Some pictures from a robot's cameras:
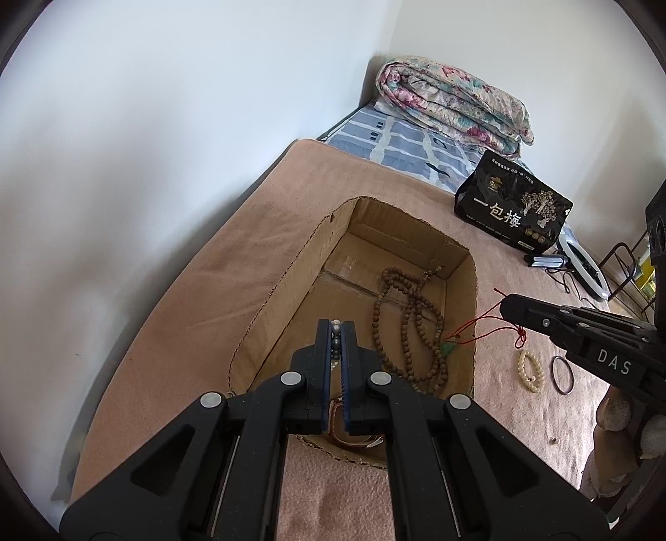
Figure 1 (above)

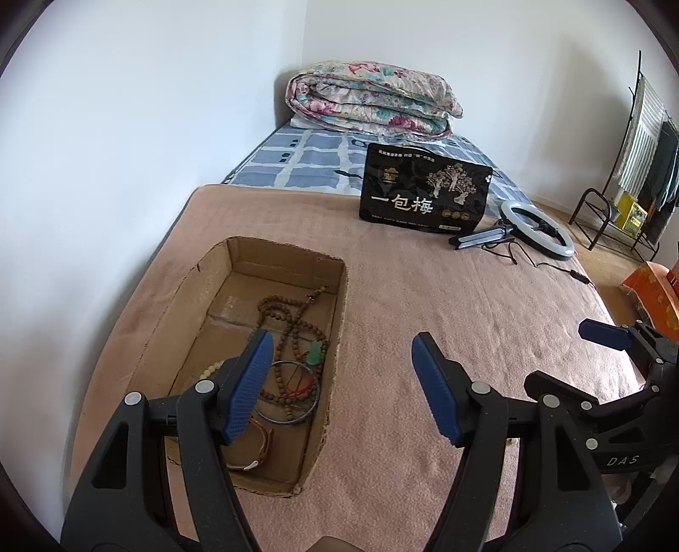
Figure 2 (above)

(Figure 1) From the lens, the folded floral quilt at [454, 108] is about 33.2 inches away.
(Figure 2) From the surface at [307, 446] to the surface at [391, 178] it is 16.2 inches.
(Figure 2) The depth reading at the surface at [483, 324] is 13.2 inches.
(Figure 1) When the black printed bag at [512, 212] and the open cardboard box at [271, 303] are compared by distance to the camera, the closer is the open cardboard box.
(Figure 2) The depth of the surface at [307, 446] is 7.9 inches.
